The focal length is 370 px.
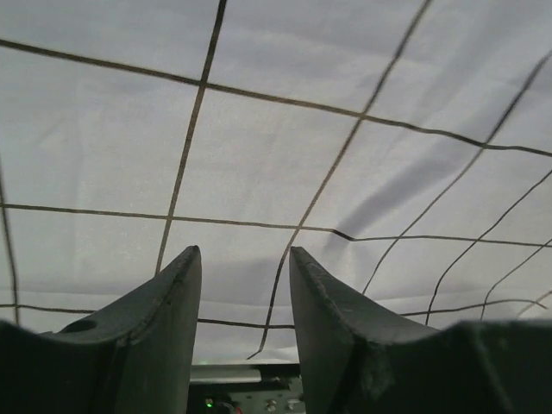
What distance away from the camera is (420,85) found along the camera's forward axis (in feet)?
0.612

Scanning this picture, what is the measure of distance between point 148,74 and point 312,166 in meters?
0.098

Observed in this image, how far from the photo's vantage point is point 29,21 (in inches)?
4.86

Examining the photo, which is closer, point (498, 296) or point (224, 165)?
point (224, 165)

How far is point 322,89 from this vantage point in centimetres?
17.4

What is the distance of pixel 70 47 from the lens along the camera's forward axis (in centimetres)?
13.3

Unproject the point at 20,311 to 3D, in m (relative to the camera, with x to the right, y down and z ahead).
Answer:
(-0.169, 0.069, 0.230)

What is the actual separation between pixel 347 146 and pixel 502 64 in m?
0.083

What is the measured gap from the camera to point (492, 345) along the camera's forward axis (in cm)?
3.3

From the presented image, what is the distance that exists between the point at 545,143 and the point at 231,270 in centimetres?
21.6

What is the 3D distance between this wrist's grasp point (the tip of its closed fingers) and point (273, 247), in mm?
102

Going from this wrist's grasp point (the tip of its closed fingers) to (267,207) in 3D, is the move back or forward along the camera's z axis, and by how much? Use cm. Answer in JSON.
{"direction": "forward", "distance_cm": 7.2}

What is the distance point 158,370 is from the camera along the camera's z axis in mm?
62

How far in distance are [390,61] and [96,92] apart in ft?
0.426

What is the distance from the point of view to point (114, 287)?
0.239 m

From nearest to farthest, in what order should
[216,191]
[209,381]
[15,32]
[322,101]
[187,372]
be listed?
[187,372] → [15,32] → [322,101] → [216,191] → [209,381]

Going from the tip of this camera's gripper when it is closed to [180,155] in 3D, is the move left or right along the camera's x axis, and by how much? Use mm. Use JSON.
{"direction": "left", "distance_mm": 34}

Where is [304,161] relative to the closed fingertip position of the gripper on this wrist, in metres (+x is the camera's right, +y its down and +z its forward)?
(0.028, -0.043, 0.054)

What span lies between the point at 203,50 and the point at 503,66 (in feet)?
0.485

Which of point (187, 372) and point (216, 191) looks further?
point (216, 191)

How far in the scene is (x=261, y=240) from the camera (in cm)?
24.0

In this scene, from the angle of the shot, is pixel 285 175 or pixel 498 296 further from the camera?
pixel 498 296

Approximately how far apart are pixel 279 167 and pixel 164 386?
14.8 cm

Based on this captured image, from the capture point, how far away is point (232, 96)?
0.164 metres

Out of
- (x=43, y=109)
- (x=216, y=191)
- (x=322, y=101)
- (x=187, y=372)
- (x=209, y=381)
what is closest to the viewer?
(x=187, y=372)

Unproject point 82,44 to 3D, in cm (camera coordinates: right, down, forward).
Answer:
(-7.3, -6.1, 13.3)

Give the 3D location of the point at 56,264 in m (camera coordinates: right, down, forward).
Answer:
(-0.131, 0.034, 0.210)
